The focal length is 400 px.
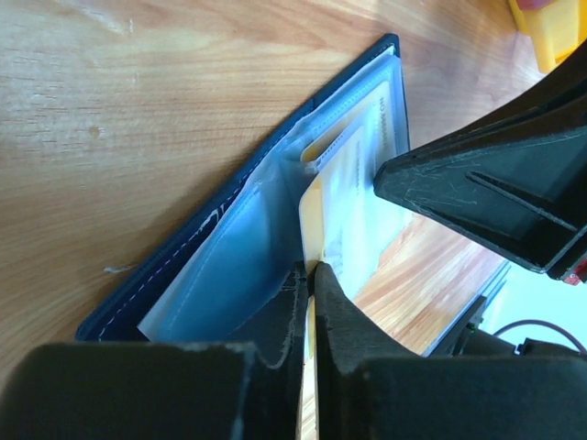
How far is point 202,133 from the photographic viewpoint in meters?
0.109

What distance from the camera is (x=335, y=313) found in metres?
0.095

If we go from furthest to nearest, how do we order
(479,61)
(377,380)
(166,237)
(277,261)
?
(479,61) → (277,261) → (166,237) → (377,380)

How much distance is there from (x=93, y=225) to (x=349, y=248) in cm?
10.1

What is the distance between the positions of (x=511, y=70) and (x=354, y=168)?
0.251 metres

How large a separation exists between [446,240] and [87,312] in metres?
0.288

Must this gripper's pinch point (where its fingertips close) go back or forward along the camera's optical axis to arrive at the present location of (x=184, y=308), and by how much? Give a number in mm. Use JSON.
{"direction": "back", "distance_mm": 34}

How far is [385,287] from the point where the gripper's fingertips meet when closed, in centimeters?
11.8

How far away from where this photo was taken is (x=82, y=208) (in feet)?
0.298

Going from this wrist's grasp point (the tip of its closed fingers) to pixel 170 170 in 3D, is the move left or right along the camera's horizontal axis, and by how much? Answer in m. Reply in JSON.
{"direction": "left", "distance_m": 0.038}

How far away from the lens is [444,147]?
0.156 meters

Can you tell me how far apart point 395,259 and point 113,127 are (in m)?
0.197

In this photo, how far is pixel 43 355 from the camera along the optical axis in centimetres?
3.4

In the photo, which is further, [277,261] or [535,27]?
[535,27]

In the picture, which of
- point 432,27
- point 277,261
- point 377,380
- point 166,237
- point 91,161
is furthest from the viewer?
point 432,27

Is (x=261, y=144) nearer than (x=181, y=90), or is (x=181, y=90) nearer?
(x=181, y=90)

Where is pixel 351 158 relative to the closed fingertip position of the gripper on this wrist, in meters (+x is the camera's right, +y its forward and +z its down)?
(0.016, 0.001, -0.042)

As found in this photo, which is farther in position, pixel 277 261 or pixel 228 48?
pixel 277 261

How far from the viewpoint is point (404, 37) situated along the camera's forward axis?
0.571 ft

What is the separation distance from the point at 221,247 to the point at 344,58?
0.083m

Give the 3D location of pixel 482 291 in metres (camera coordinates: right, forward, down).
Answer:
(0.274, 0.556, 0.103)

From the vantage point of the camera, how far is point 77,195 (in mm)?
89

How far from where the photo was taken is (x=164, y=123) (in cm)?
10.0

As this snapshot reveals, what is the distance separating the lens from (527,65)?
0.357 m

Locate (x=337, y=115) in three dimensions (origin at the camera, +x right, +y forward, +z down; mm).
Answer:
(16, 142, -37)

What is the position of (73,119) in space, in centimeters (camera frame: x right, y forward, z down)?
(-4.5, 8.4, -2.1)

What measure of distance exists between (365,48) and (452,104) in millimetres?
113
